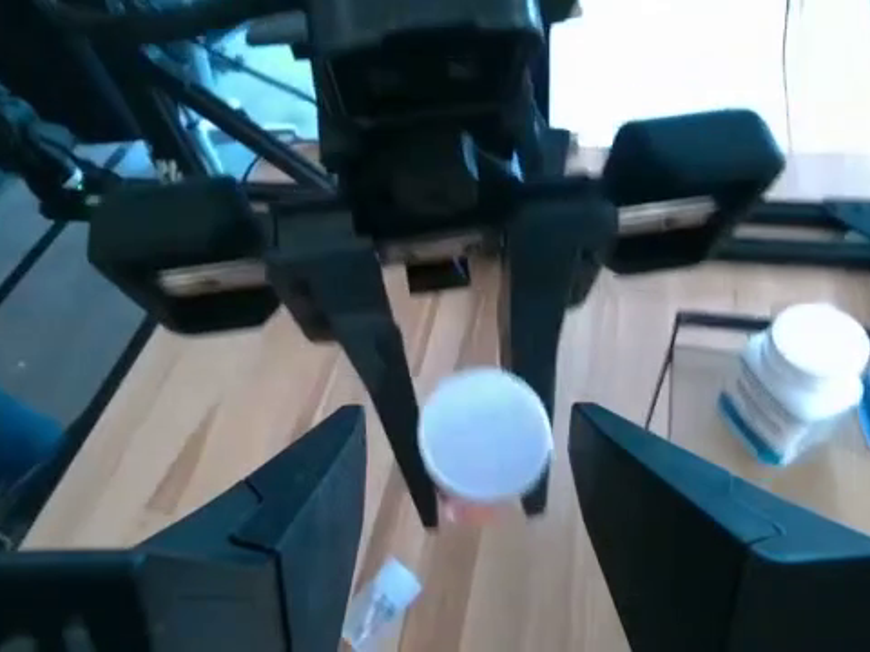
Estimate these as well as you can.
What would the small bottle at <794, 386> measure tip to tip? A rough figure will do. ~3 inches
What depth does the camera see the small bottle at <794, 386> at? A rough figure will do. ~11 inches
